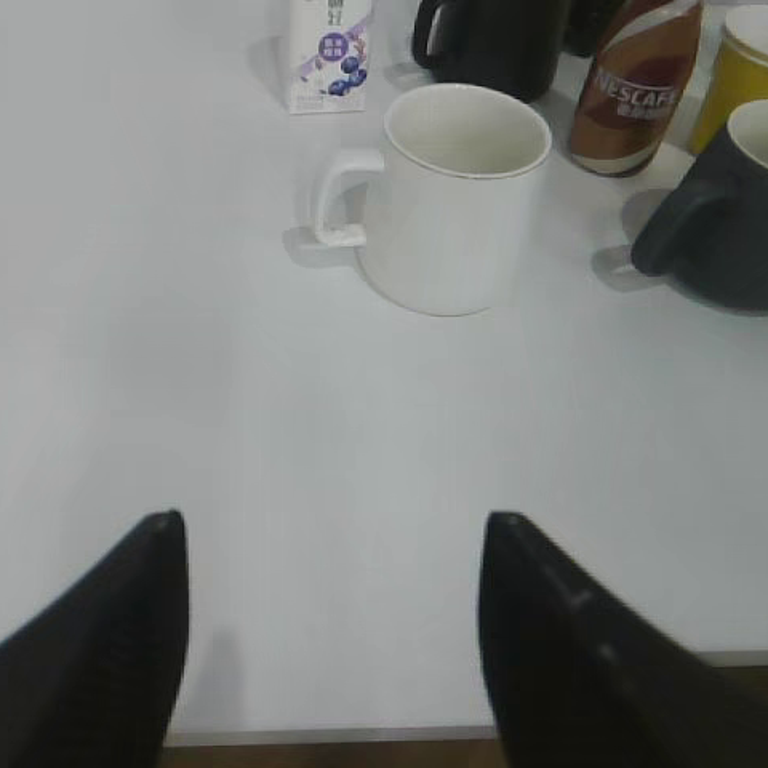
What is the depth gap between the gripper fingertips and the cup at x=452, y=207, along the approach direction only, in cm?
Approximately 26.7 cm.
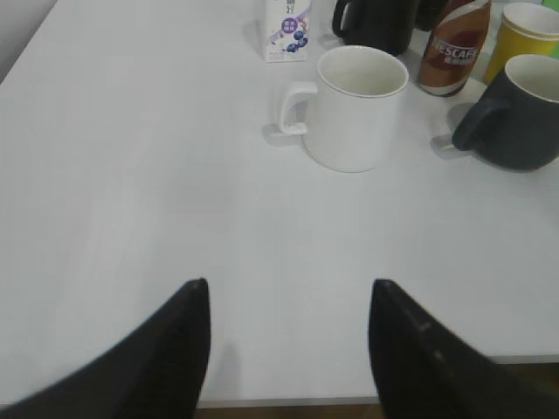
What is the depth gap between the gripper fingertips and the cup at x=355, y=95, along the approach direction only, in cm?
Approximately 26.4 cm.
